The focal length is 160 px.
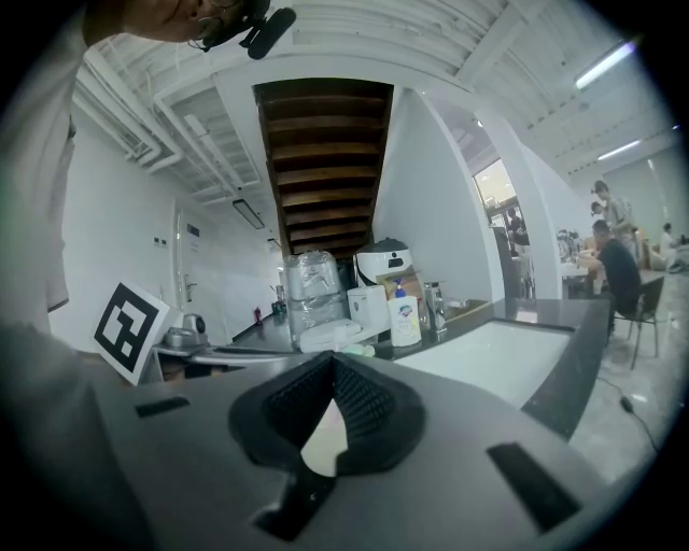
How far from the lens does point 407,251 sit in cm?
151.0

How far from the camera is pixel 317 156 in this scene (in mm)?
1446

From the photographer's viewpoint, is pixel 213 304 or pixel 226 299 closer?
pixel 213 304

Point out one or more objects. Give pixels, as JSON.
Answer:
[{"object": "cup", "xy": [324, 441]}]

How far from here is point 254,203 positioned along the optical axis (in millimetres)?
2656

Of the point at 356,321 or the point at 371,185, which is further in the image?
the point at 371,185

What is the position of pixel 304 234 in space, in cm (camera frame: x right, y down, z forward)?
(-53.2, -57.4, 221.4)

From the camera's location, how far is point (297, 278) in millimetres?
1459

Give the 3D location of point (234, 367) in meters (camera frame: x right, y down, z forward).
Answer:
(-0.091, 0.079, 0.112)

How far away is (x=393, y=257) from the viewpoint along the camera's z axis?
1.44 meters

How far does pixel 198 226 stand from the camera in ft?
6.02

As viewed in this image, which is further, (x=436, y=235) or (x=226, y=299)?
(x=226, y=299)

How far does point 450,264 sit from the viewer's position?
44.17 inches

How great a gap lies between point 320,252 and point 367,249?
1.470ft

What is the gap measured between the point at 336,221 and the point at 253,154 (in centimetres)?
134.2

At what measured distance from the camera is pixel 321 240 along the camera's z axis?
7.997 feet

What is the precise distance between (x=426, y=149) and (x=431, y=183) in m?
0.32

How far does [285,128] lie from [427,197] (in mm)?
1427
